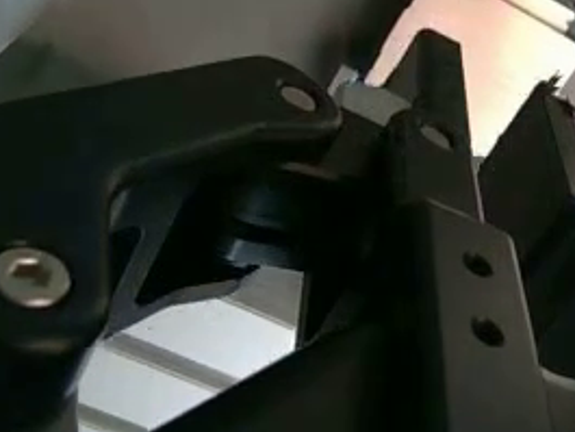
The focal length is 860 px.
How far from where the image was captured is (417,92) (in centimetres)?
13.0

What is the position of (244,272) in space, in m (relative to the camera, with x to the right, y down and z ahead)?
(-0.005, 0.007, 0.116)

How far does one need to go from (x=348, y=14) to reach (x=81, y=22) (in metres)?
0.069

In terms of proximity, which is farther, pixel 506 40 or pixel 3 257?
pixel 506 40

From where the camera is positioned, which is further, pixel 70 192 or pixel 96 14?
pixel 96 14

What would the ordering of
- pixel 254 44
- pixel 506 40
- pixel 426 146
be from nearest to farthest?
pixel 426 146
pixel 506 40
pixel 254 44

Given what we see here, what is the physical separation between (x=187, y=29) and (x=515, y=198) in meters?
0.116

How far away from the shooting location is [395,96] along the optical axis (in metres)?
0.133

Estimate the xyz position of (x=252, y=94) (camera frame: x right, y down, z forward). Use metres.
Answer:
(-0.004, -0.015, 0.108)

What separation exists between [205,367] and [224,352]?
12 mm

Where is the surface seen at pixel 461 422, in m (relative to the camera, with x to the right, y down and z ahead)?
(0.014, 0.017, 0.069)

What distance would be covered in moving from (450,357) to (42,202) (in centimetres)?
3.9

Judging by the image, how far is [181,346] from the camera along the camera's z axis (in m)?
0.298

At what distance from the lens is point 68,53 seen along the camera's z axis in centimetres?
23.4

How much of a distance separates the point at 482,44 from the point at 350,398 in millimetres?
138

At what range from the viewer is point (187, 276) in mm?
111

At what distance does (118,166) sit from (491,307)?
0.130 ft

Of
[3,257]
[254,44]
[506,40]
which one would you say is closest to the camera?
[3,257]

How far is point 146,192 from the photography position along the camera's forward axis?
0.094 metres

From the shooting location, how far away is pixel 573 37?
197 millimetres

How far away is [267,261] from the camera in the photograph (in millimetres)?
115

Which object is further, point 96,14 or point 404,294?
point 96,14

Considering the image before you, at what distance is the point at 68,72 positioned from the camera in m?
0.237
